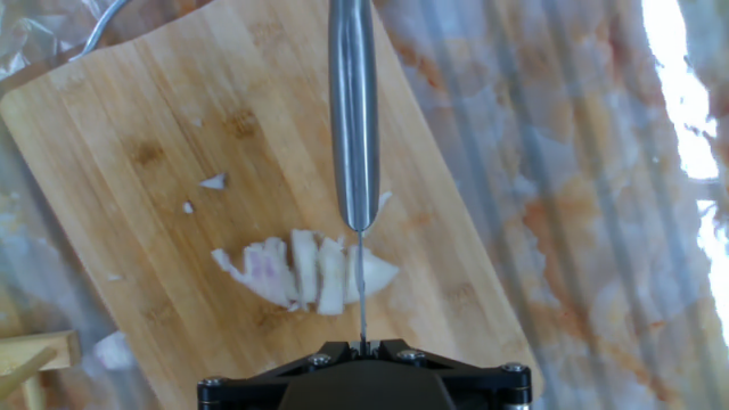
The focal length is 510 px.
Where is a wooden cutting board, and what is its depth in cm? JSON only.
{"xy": [194, 103], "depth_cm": 32.3}
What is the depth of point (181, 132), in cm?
32.4
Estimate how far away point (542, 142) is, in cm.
36.1
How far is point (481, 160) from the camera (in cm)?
35.9
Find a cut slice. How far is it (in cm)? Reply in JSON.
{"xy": [333, 263], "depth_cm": 32.2}
